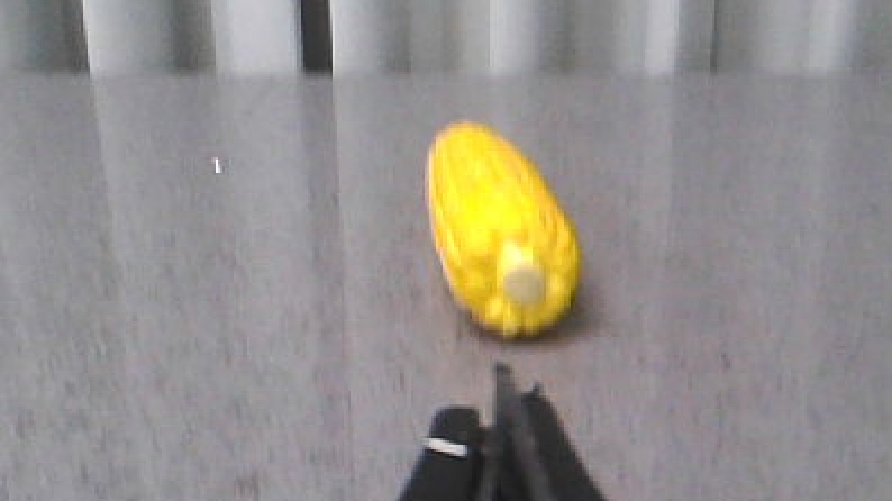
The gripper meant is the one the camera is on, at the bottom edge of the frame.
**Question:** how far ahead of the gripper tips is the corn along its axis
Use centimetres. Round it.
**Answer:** The forward offset of the corn from the gripper's fingertips along the gripper's axis is 27 cm.

